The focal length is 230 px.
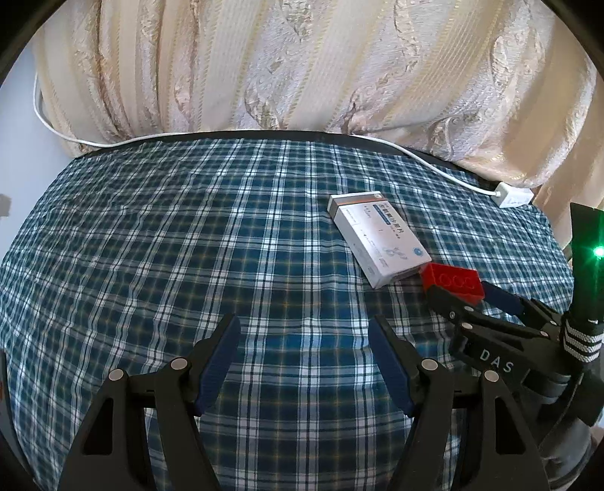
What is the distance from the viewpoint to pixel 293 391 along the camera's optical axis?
134 mm

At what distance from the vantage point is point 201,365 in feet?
0.23

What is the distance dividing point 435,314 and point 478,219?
0.698ft

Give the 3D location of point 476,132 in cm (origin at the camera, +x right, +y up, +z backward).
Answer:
(29.0, 20.5, -26.5)

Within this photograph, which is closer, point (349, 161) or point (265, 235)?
point (265, 235)

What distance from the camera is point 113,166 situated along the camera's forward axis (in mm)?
274

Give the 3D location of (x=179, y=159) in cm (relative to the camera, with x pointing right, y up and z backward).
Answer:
(-18.4, 14.3, -28.9)

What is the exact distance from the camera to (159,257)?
18.6 cm

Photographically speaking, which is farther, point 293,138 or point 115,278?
point 293,138

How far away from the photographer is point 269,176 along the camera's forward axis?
10.75 inches

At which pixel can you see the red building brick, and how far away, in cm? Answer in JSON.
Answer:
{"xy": [453, 281], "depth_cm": 17.9}

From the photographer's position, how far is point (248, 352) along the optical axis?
0.15m

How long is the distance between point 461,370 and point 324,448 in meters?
0.13

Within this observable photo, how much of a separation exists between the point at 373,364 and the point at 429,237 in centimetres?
16.5

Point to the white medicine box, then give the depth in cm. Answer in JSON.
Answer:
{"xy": [379, 244], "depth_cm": 19.6}

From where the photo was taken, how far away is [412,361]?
0.07 metres

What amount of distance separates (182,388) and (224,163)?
0.29 m

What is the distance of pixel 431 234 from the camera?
0.24m

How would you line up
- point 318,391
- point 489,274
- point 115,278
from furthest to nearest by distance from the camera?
point 489,274 > point 115,278 > point 318,391
